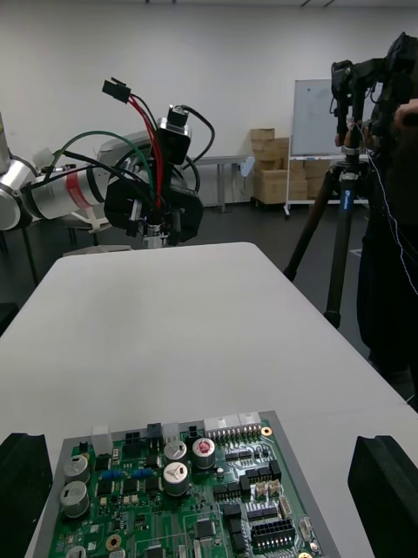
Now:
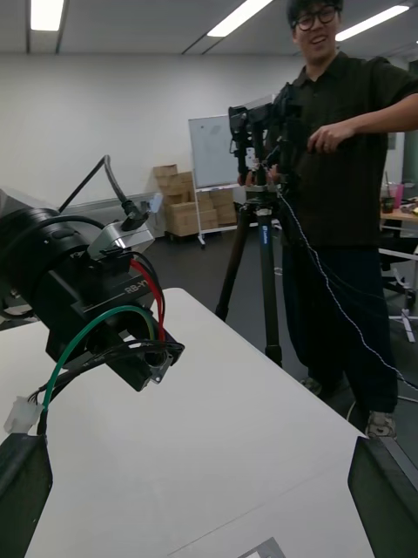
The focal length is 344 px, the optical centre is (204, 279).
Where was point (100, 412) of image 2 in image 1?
[160, 327]
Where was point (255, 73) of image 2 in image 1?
[382, 30]
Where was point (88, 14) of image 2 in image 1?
out of view
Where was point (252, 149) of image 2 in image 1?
[351, 108]
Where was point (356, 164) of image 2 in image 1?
out of view
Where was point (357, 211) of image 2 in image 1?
out of view
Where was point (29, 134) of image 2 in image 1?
[137, 86]
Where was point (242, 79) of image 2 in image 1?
[364, 38]
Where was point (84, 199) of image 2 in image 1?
hidden
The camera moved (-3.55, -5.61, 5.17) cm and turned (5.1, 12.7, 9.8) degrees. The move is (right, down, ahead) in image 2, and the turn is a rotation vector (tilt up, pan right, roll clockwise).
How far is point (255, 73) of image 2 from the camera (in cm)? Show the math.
In image 1: (382, 30)
Lens distortion: small
Corrected for the turn = (382, 30) rotated by (-5.1, -12.7, -9.8) degrees = (252, 72)
Disparity in x = 252 - 255 = -3 px, too small to triangulate
Estimated depth ≈ 496.9 cm
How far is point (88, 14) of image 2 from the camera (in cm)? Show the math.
In image 1: out of view, so can't triangulate
Estimated depth ≈ 339.1 cm
